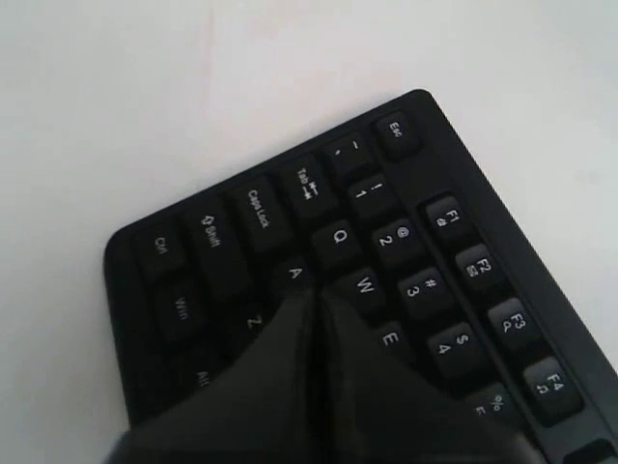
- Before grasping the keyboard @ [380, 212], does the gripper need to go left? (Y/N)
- N
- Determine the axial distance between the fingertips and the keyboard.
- around 54 millimetres
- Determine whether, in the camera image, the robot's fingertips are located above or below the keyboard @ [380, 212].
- below
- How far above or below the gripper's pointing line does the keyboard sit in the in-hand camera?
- 16 millimetres up
